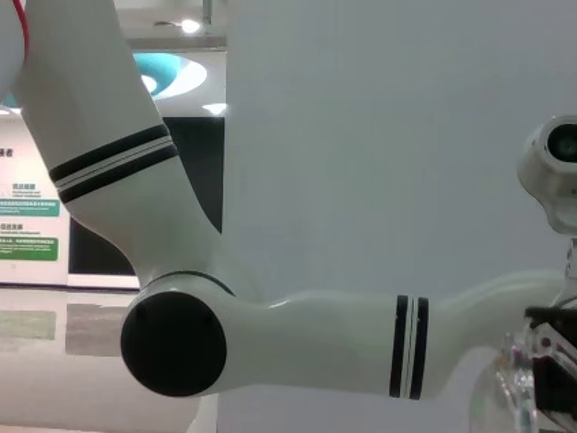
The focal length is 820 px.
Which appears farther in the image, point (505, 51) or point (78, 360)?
point (78, 360)

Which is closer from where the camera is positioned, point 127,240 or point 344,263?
point 127,240

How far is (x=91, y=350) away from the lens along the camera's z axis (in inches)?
160.16

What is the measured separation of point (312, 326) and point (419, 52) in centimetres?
33.7

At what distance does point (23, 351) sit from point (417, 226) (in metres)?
3.616

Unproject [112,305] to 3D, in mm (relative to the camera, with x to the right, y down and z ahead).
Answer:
(-959, 486, 4600)

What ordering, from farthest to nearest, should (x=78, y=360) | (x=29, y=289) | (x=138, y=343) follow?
(x=29, y=289)
(x=78, y=360)
(x=138, y=343)

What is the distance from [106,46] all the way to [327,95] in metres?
0.300

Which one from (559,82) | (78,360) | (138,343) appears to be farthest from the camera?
(78,360)

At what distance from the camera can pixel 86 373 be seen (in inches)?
143.49

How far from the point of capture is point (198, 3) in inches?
125.15

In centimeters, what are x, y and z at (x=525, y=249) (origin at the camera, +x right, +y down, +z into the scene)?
(20.1, 2.8, 69.1)

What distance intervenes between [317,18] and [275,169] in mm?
142

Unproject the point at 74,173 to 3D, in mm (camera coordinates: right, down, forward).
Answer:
(-120, -24, 473)

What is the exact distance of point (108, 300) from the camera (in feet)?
15.324

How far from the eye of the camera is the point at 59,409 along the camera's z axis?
10.984 feet

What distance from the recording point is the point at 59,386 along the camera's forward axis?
11.633 feet

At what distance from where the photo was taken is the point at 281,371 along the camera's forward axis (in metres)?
0.475

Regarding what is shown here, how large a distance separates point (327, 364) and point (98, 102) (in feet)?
0.641

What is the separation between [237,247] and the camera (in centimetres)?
75.0

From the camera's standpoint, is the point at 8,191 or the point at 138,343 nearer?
the point at 138,343

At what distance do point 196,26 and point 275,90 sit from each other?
2410 millimetres

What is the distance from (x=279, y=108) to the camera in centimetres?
74.5
